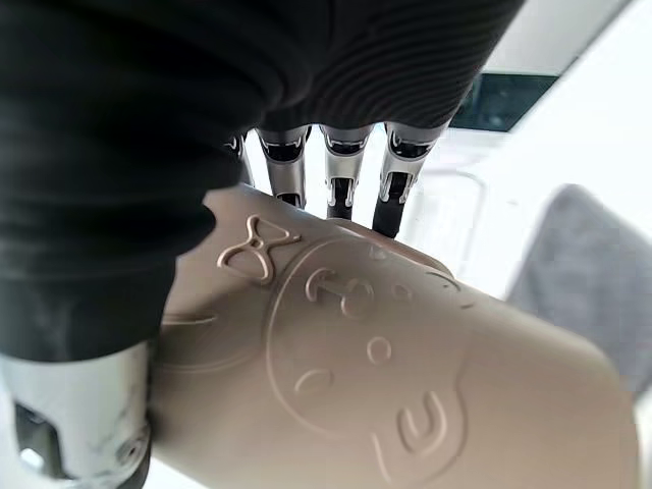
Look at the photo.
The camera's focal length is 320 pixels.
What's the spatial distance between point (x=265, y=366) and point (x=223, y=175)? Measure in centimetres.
4.5
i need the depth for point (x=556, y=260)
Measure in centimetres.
33.4
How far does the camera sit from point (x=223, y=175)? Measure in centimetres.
6.1
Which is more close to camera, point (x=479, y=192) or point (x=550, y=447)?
point (x=550, y=447)
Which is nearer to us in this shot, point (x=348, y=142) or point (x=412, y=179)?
point (x=348, y=142)
